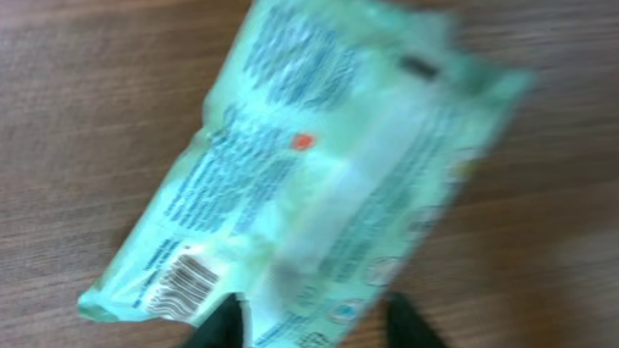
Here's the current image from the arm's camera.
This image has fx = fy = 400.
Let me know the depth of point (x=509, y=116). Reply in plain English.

Estimated at 0.142 meters.

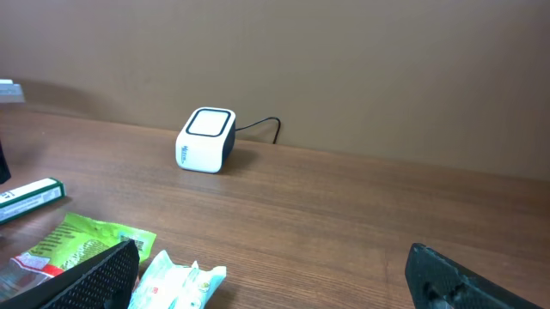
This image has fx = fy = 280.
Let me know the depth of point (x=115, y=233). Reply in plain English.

Estimated at 0.307 meters.

